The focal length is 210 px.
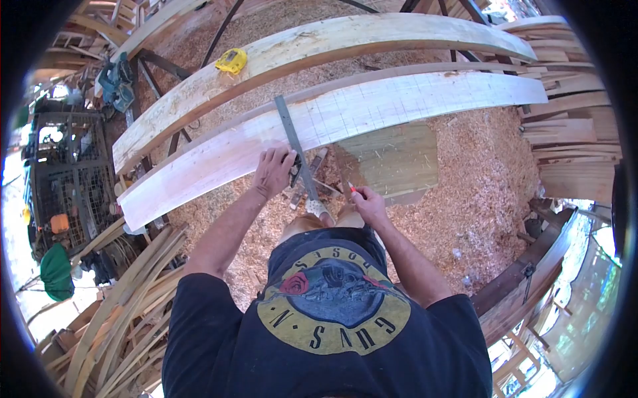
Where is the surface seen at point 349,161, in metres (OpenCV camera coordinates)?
(0.126, -0.173, 0.721)

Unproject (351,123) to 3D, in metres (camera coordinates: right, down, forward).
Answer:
(0.097, -0.229, 0.501)

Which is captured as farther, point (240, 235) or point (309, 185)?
point (309, 185)

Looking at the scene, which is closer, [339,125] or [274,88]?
[339,125]

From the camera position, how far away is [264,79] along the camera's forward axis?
48.7cm

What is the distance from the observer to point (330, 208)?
1409 millimetres

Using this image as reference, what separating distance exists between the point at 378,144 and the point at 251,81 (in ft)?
1.600

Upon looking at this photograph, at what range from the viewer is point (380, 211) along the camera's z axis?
513mm

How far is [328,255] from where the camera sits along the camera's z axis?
37.0 cm

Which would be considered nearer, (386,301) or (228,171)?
(386,301)

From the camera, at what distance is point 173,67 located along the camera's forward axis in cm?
79.1

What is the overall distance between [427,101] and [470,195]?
3.811ft

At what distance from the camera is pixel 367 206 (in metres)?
0.523

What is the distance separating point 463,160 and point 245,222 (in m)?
1.568

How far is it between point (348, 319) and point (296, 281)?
0.360 ft

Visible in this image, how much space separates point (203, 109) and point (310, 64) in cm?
34.7

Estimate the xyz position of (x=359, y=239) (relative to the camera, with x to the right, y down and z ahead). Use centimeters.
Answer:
(12.9, 8.5, 58.2)

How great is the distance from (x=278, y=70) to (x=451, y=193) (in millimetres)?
1393

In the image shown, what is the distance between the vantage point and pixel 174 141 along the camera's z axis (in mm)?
855

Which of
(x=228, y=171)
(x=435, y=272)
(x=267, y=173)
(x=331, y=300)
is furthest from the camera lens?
(x=228, y=171)

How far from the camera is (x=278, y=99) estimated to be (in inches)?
19.04

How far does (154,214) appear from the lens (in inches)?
21.80

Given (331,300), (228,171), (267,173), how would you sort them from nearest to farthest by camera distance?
(331,300) → (267,173) → (228,171)
